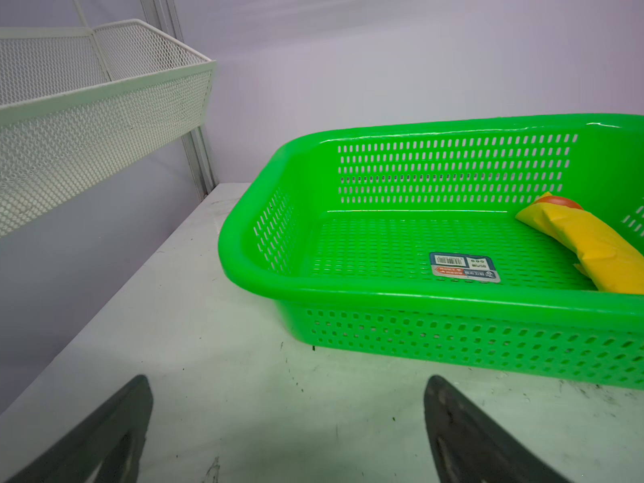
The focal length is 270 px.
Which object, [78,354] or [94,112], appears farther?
[78,354]

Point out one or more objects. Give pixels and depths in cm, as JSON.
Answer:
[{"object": "green basket", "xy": [454, 293], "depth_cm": 13.2}]

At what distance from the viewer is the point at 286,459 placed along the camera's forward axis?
166 mm

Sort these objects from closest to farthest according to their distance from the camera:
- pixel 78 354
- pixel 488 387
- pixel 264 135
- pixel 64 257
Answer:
pixel 488 387, pixel 78 354, pixel 64 257, pixel 264 135

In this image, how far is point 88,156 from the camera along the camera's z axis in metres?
0.155

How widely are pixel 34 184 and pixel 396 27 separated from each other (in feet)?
1.435

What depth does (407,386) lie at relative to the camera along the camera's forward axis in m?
0.199

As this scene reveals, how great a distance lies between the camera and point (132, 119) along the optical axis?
0.178 metres

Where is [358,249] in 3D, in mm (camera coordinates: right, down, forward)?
(39, 8, 317)

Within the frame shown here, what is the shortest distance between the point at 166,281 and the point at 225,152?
0.288 m

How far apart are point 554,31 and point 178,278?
54.5 cm

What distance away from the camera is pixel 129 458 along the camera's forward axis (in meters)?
0.077

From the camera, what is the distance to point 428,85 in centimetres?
41.6

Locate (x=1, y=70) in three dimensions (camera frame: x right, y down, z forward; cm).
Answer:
(-25.6, -12.8, 18.6)

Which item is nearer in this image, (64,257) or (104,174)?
(104,174)

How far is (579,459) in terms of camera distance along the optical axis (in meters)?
0.167

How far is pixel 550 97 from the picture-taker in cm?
41.0

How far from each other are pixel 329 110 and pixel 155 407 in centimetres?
42.8
